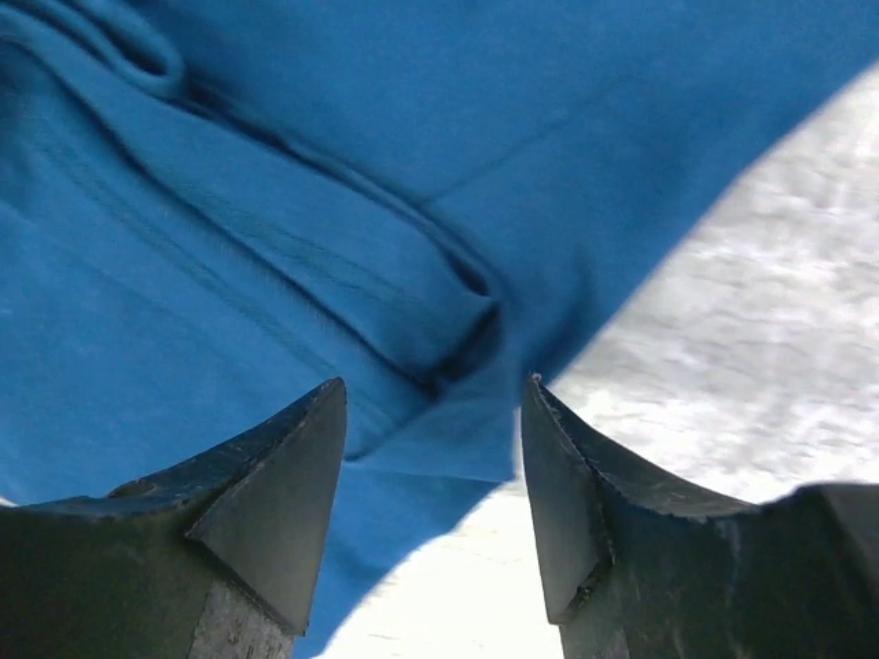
If we only count the gripper's forward direction, how far is the dark blue t-shirt near <345, 165> from the fingertips? Answer in a sentence.
Answer: The approach-axis offset between the TCP and the dark blue t-shirt near <345, 165> is 0.043 metres.
teleop check: sideways distance from claw to the dark blue t-shirt near <345, 165>? Answer in a sentence.
Answer: Relative to the jaws, the side-to-side position of the dark blue t-shirt near <345, 165> is 0.023 metres to the left.
